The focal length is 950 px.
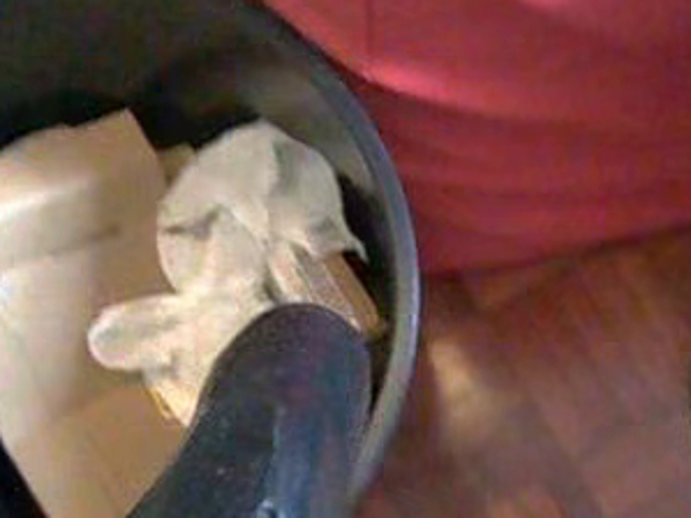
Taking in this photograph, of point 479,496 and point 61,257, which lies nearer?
point 61,257

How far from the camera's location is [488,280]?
668 mm

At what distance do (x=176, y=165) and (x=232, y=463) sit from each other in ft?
1.557

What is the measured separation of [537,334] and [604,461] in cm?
10.2

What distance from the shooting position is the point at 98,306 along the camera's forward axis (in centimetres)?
51.7

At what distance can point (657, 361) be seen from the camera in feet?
2.098

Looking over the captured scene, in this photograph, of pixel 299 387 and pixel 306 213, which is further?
pixel 306 213

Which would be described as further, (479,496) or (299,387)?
(479,496)

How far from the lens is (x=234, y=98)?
19.64 inches

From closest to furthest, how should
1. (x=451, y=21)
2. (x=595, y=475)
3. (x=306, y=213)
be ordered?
(x=451, y=21) < (x=306, y=213) < (x=595, y=475)

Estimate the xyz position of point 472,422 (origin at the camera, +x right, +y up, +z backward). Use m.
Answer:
(0.090, -0.116, -0.646)

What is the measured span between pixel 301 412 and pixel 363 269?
1.340ft

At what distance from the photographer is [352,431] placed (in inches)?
3.53

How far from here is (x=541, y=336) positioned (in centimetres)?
65.4

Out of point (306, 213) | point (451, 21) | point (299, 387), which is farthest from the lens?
point (306, 213)

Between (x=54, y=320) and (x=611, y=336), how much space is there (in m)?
0.372

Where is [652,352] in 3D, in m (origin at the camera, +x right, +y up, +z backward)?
(0.221, -0.067, -0.641)

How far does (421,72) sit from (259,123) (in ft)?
0.435

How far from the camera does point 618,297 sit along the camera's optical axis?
2.144ft

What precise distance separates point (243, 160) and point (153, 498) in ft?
1.452

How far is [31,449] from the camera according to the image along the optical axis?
49.8 cm

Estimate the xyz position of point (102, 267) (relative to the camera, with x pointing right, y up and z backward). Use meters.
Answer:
(-0.130, -0.005, -0.519)

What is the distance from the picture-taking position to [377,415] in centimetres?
39.4
